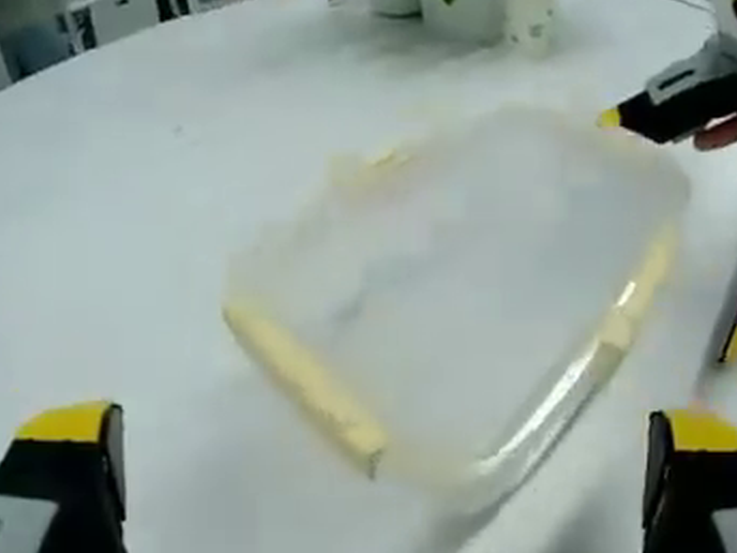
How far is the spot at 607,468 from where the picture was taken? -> About 14.7 centimetres.
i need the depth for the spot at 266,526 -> About 14.5 centimetres.
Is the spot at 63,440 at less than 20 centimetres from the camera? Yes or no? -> Yes.
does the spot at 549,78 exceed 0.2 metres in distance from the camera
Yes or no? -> Yes.
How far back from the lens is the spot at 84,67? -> About 61.5 centimetres.
